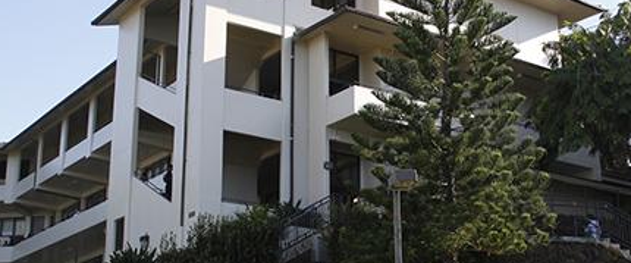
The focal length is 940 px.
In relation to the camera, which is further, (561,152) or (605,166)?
(605,166)

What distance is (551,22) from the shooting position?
106ft

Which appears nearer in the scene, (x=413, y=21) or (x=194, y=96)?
(x=413, y=21)

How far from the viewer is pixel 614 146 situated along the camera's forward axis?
26303 millimetres

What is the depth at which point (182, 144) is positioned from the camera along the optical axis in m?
25.9

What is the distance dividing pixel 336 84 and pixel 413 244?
8.69 metres

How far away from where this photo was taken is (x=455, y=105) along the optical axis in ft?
68.7

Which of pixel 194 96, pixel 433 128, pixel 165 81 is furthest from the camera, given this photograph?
pixel 165 81

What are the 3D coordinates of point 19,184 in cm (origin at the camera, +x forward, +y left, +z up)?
(4141, 1289, -231)

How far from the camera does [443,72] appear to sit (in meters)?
21.4

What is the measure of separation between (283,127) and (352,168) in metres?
2.72

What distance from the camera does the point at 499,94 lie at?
2154 cm

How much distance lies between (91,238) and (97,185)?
3.26 m

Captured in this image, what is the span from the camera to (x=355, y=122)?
2595cm

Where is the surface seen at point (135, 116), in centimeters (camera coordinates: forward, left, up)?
(2951, 560, 46)

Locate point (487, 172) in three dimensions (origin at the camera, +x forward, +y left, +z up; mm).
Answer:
(19857, -3671, -875)

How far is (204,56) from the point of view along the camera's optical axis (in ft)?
84.5

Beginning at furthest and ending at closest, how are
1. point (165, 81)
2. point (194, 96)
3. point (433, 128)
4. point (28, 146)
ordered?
point (28, 146) → point (165, 81) → point (194, 96) → point (433, 128)

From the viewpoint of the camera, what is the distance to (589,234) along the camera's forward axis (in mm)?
22162

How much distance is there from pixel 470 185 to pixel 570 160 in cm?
1182

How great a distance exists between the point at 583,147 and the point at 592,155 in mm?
2321

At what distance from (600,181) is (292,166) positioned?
11.7 meters

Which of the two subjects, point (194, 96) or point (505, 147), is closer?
point (505, 147)
